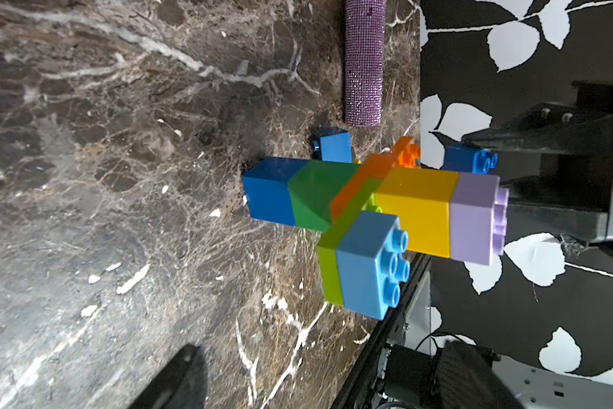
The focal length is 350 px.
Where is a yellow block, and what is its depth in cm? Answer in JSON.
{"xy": [416, 191], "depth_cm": 18.7}
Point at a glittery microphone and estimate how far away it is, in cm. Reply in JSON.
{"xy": [360, 21], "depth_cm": 33.5}
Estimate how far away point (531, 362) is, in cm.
71.6
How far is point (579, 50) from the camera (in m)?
0.57
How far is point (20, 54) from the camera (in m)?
0.13
